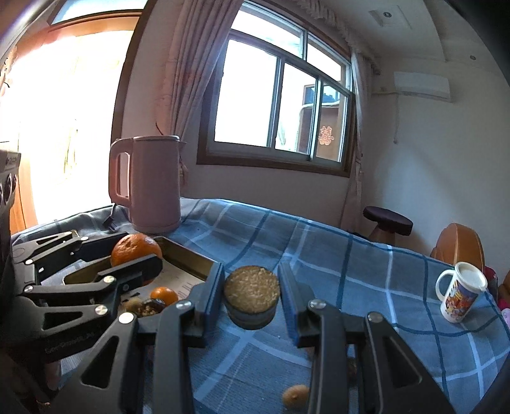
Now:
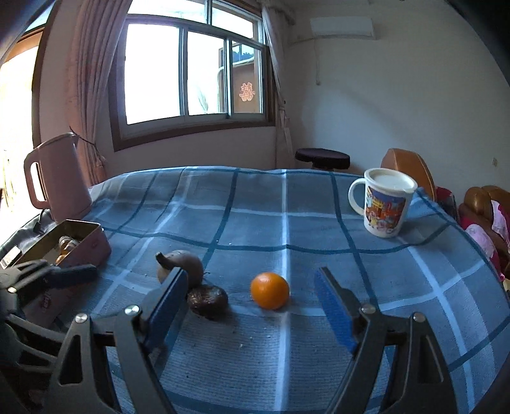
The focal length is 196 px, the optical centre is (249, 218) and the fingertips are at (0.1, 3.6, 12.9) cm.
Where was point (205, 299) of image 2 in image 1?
[353, 370]
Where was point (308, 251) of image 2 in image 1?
[406, 329]
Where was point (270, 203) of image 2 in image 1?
[376, 278]
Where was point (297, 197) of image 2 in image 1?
[397, 276]
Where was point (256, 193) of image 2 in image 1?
[365, 264]
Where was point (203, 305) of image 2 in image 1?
[353, 374]
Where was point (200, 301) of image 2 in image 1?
[352, 371]
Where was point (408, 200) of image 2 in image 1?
[479, 295]
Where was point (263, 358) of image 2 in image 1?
out of view
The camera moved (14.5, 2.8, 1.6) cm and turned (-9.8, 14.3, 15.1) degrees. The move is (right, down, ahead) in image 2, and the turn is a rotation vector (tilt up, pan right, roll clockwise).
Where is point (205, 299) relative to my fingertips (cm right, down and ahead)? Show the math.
Match in image 1: (353, 370)
Lens distortion: too large to triangulate
Depth by eye ≈ 16.6 cm
Right of the camera ≈ -4.0 cm
Down from the camera ≈ 7.5 cm
From the fingertips = (right, down, depth) - fingertips = (-4.0, 7.5, 16.6) - (0.1, 3.6, 12.9) = (-4.1, 3.9, 3.7) cm
Is that point where the fingertips would close? no
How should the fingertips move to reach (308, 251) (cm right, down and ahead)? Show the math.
Match in image 1: (406, 329)
Lens distortion: too large to triangulate
Depth by eye ≈ 25.7 cm
Right of the camera ≈ 8.1 cm
Down from the camera ≈ 4.5 cm
From the fingertips = (right, down, depth) - fingertips = (8.1, 4.5, 25.7) - (0.1, 3.6, 12.9) = (8.0, 0.9, 12.8) cm
Is that point where the fingertips would close? no
